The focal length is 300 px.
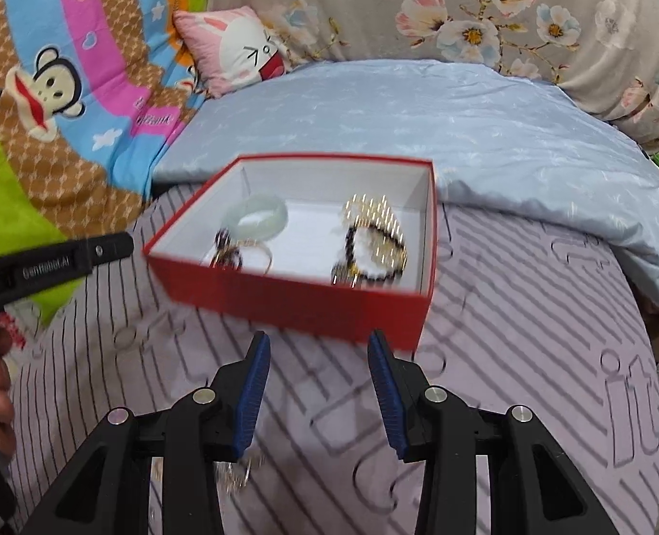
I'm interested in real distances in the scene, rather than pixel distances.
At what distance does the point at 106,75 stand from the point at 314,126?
0.501 metres

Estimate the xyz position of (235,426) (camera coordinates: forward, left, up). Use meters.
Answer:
(0.068, 0.025, -0.043)

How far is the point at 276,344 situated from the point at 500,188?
11.58 inches

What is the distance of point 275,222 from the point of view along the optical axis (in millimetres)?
308

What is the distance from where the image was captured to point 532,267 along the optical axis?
24.5 centimetres

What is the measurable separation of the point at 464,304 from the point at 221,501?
0.234m

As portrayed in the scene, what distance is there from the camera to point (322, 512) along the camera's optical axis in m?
0.133

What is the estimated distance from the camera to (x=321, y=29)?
808 mm

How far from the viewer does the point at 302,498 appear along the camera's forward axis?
0.140 metres

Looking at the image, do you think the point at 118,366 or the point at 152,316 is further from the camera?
the point at 152,316

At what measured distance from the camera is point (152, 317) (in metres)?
0.246

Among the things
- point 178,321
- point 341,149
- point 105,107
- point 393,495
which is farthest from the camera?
point 105,107

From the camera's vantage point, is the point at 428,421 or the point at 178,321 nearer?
the point at 428,421

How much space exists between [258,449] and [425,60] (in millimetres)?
1120

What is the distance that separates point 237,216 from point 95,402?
0.258 m

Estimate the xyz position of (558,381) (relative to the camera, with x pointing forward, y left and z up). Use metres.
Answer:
(0.163, -0.175, -0.087)

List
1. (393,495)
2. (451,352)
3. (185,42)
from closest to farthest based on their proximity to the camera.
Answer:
(393,495) < (451,352) < (185,42)

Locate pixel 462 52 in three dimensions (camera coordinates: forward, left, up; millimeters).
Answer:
(740, -461, 731)

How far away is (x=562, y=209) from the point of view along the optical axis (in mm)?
271

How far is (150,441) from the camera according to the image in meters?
0.059

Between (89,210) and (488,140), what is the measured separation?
66.6cm

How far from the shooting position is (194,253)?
0.938 feet
